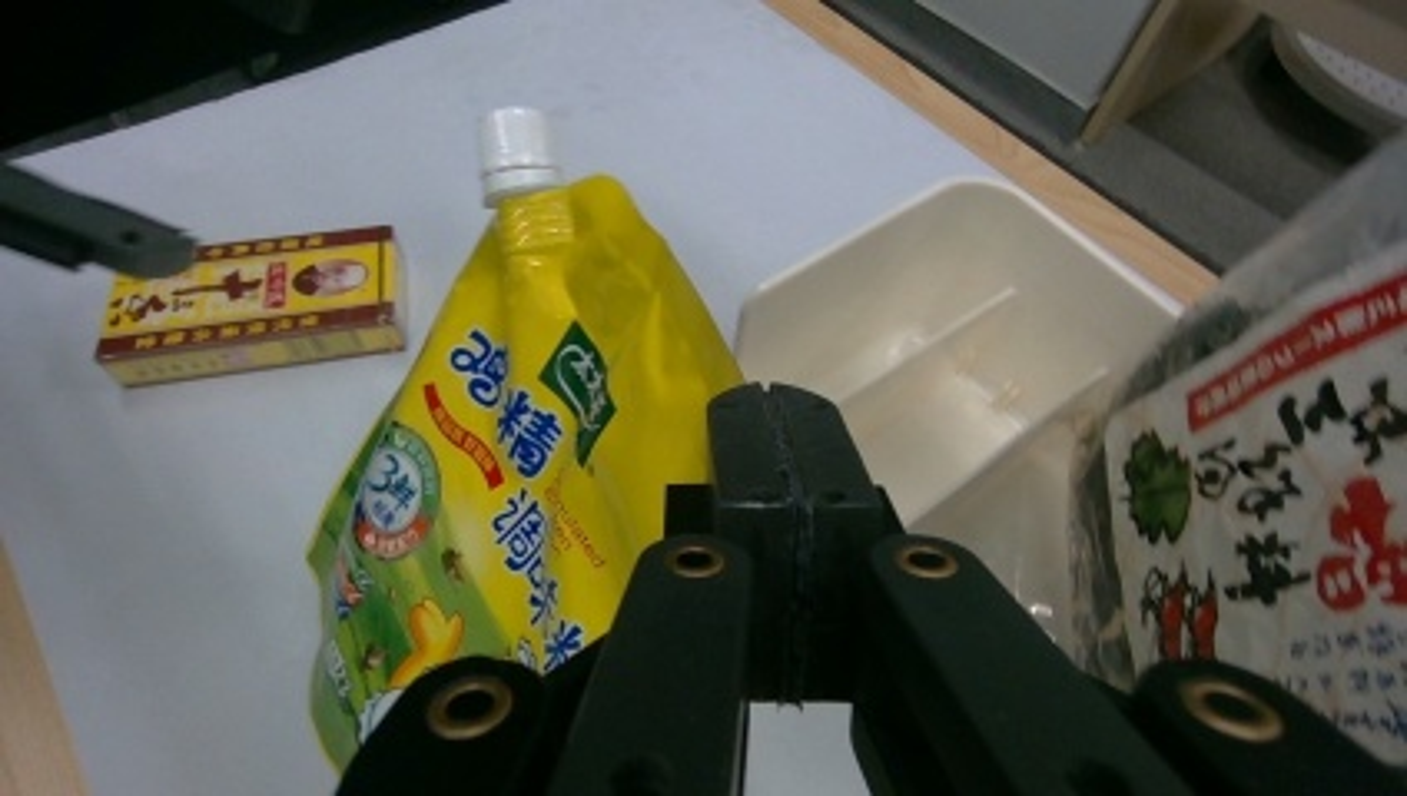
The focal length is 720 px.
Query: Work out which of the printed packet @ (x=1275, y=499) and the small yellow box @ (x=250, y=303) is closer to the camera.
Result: The printed packet
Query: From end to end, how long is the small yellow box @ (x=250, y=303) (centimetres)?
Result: 12.4 centimetres
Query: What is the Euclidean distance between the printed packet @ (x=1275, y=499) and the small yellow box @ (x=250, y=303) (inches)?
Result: 14.5 inches
